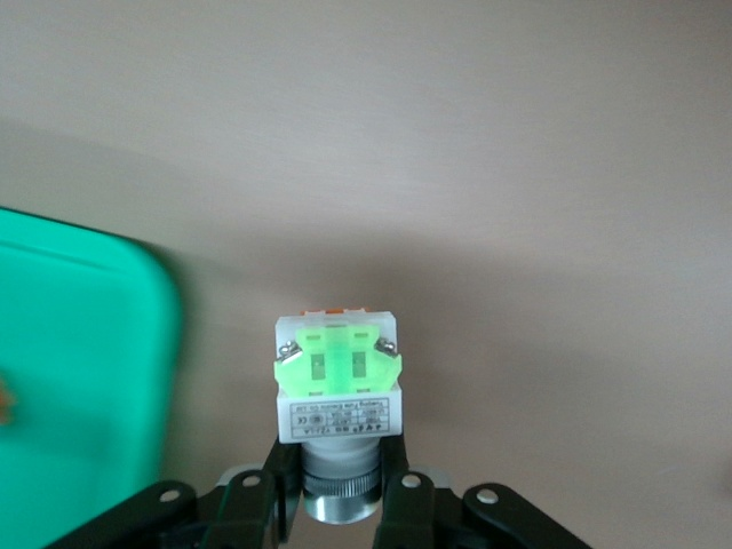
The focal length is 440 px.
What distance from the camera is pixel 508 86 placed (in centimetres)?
21.7

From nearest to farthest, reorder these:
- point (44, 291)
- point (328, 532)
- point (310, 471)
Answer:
point (310, 471) < point (44, 291) < point (328, 532)

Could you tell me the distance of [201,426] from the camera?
253 millimetres

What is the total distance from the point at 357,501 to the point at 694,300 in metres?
0.21

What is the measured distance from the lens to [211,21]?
213mm

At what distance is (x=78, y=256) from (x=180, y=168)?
0.07 metres

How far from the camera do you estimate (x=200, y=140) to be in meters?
0.22

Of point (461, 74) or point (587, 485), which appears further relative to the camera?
point (587, 485)

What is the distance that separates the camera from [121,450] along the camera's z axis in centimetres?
24.6

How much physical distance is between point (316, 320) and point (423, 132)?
12.4cm

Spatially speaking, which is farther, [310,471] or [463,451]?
[463,451]

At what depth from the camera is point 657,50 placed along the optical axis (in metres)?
0.21

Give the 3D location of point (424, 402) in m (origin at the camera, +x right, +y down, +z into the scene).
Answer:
(0.031, 0.069, 0.249)

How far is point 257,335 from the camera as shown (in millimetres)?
243

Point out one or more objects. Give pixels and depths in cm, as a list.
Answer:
- green button [339,383]: 13.8 cm

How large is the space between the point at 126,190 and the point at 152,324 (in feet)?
0.23

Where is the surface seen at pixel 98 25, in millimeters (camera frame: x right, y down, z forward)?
(-132, -123, 214)

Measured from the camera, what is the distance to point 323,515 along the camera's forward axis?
0.464 ft
